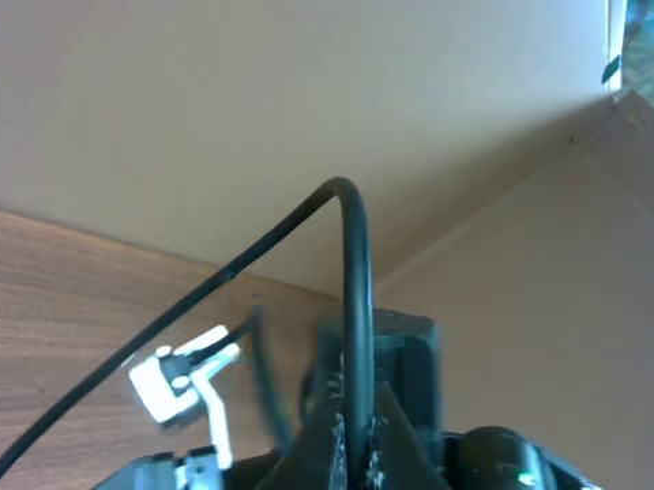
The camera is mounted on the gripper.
Estimate how far pixel (164, 373) lies from pixel (59, 22) in the physical scene. Use cm. A rough figure will do. Leave out the unit.
=> 33
I'd like the distance from the camera to pixel (59, 22). Use cm. A rough figure will do. Leave out the unit.
=> 39
Pixel (33, 354): more than 59 centimeters from the lens or not? Yes or no?
=> No.
Seen from the camera, which is farther off, pixel (48, 140) or pixel (304, 180)?
=> pixel (304, 180)
